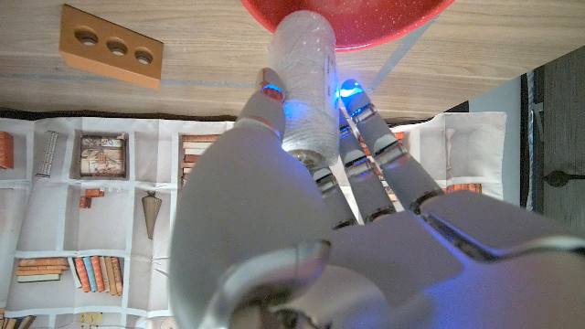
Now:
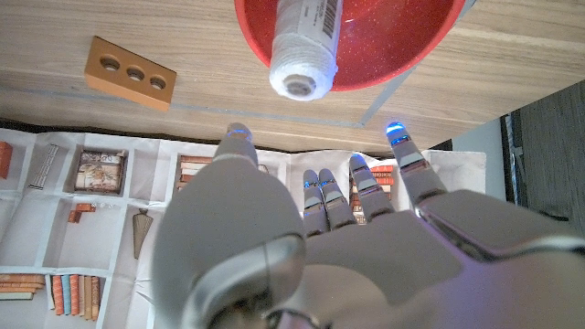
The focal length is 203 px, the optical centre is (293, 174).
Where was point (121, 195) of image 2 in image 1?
[127, 178]
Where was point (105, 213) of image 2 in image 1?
[114, 197]
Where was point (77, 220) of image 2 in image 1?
[88, 205]
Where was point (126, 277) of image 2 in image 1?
[143, 256]
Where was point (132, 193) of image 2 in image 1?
[138, 176]
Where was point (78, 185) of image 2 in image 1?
[83, 171]
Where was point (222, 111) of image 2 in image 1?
[219, 84]
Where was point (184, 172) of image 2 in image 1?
[187, 152]
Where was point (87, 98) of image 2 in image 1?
[74, 79]
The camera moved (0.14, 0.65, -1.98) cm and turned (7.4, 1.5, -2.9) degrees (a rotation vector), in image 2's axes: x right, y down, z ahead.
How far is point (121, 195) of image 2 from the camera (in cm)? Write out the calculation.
Same point in image 1: (127, 178)
Lens distortion: small
Corrected for the turn = (127, 178) rotated by (-7.4, -1.5, 2.9) degrees = (116, 196)
Parallax in x = 116 - 121 = -5 px, too small to triangulate
Depth by eye ~ 64.5 cm
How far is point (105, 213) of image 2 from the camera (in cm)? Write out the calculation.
Same point in image 1: (114, 197)
Lens distortion: small
Corrected for the turn = (114, 197) rotated by (-7.4, -1.5, 2.9) degrees = (99, 215)
Parallax in x = 99 - 105 = -6 px, too small to triangulate
Depth by eye ~ 63.5 cm
